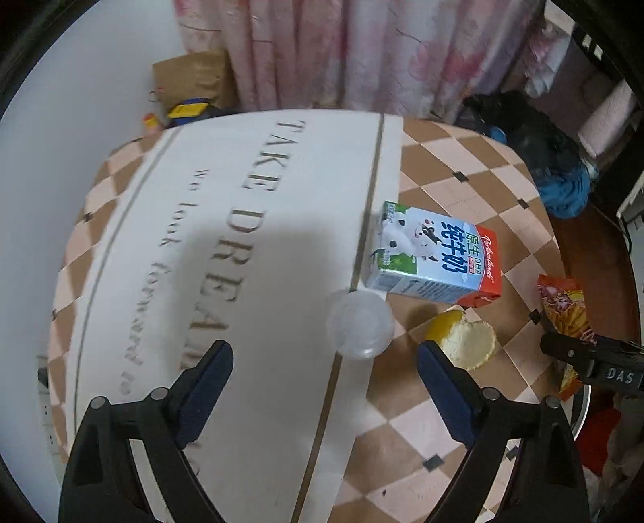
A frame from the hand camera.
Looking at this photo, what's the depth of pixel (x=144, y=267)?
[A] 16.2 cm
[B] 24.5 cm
[A]

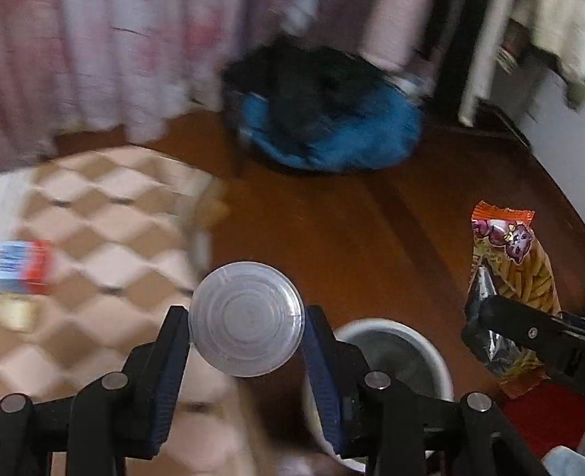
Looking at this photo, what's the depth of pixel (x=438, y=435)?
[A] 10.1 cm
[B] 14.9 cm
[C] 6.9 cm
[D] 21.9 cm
[C]

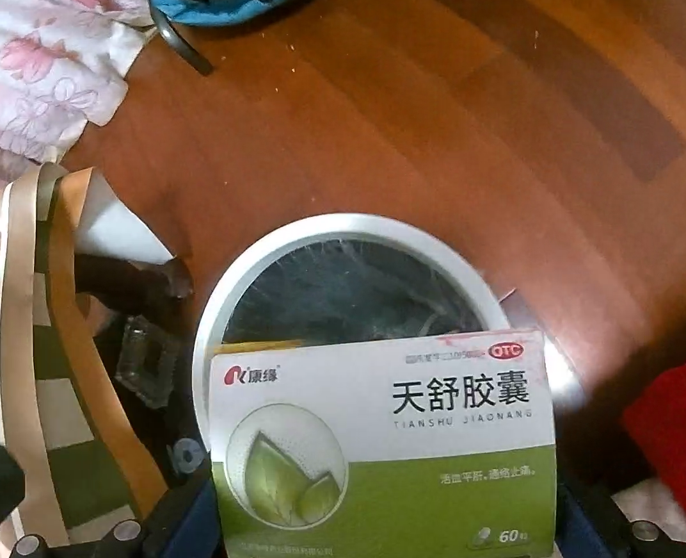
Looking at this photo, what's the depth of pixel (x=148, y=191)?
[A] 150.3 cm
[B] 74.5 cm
[B]

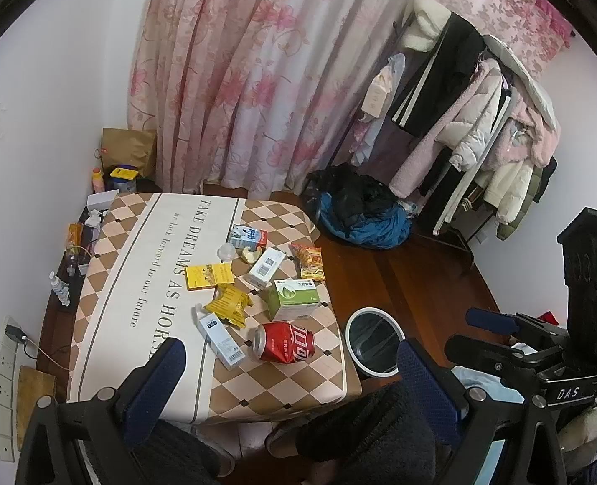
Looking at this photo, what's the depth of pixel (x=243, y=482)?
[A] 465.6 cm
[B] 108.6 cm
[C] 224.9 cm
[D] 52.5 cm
[D]

